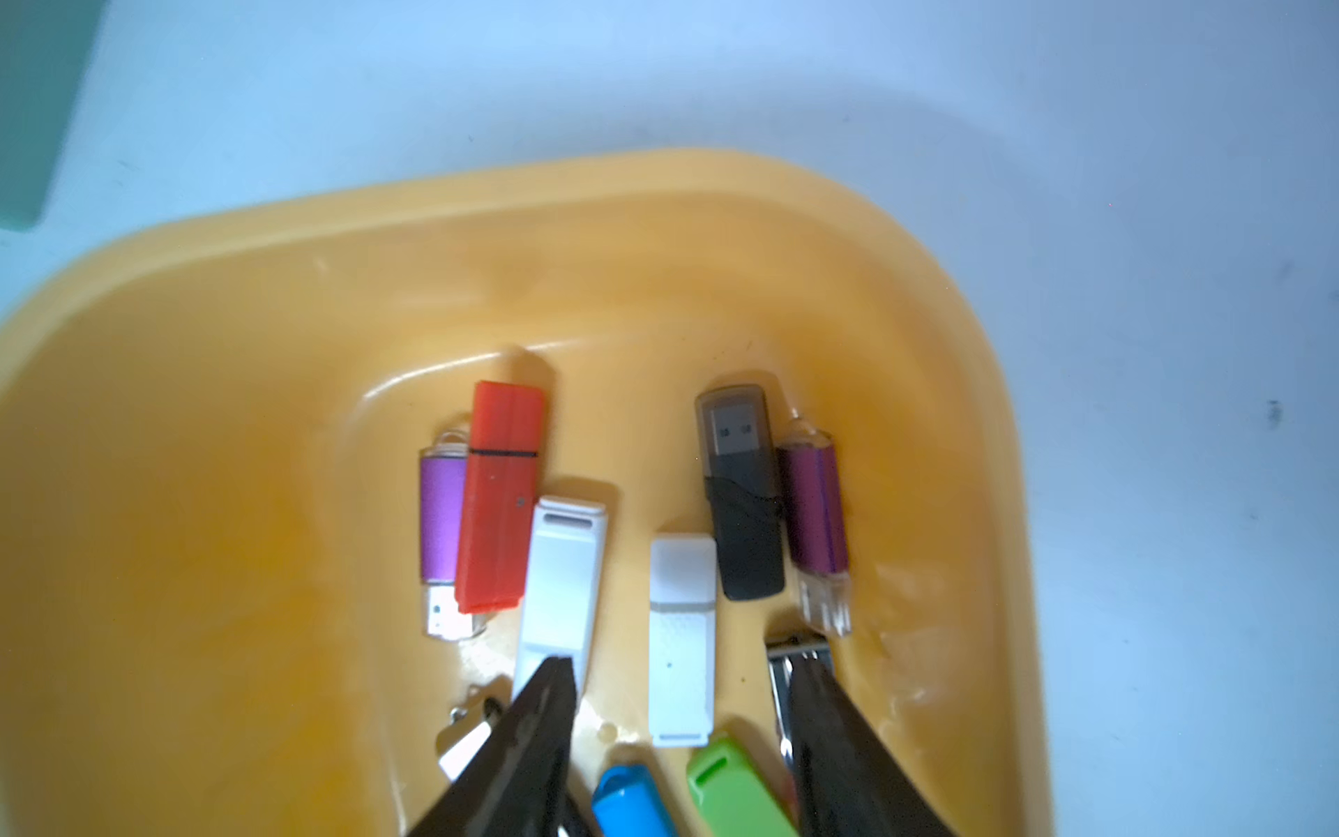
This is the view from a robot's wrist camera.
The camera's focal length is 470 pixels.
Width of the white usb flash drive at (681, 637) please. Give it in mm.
18 mm
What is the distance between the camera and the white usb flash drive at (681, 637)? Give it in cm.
12.5 cm
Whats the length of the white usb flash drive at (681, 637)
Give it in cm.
5.6 cm
